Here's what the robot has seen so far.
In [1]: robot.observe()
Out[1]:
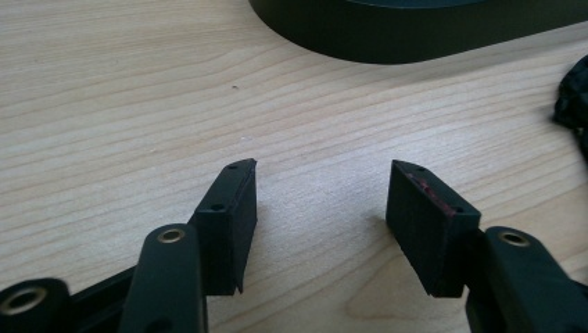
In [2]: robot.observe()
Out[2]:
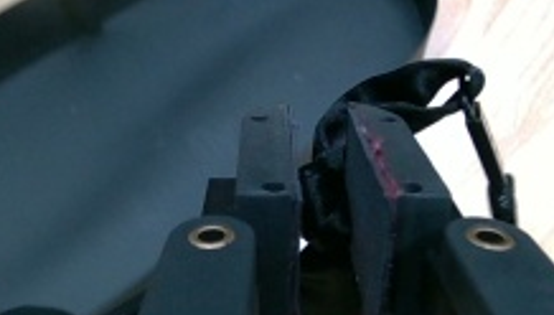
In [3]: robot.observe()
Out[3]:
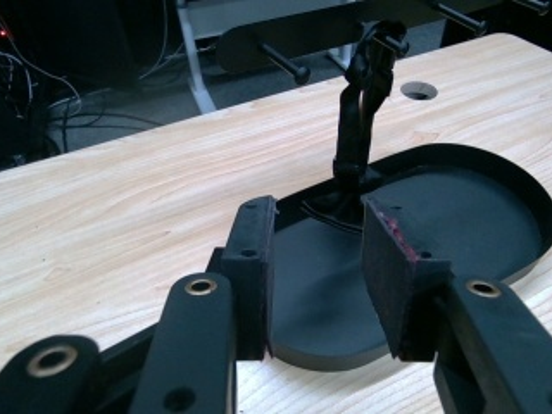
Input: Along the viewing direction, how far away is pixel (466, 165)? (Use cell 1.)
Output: 12.3 cm.
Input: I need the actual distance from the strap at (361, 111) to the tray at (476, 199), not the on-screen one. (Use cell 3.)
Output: 20.4 cm.
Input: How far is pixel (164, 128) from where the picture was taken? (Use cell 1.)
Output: 12.8 cm.
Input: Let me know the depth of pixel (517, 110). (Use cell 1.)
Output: 13.9 cm.
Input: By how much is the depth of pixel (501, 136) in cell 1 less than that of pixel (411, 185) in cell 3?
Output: 25.4 cm.
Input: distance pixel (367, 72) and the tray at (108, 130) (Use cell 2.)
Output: 12.6 cm.
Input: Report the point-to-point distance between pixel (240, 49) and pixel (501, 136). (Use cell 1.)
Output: 13.0 cm.
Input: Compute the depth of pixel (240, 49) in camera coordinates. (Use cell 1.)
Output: 15.5 cm.
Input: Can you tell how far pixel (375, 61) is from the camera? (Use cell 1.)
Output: 15.1 cm.
